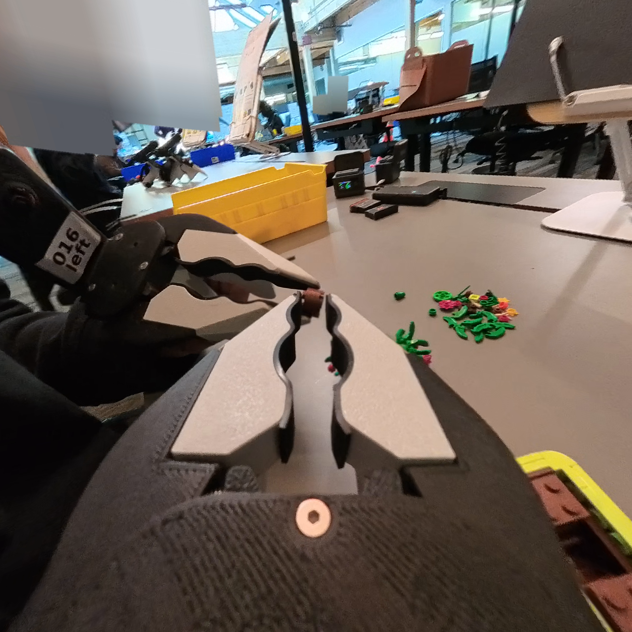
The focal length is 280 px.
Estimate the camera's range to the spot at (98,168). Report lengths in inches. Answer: 58.7 inches
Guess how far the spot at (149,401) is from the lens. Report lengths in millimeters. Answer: 260 millimeters
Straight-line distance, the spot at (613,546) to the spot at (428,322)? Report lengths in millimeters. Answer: 193 millimeters
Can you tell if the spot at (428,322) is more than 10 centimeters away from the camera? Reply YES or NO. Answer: YES
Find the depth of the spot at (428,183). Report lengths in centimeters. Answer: 68.4 centimeters
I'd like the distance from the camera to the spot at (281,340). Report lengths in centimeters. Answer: 9.9 centimeters
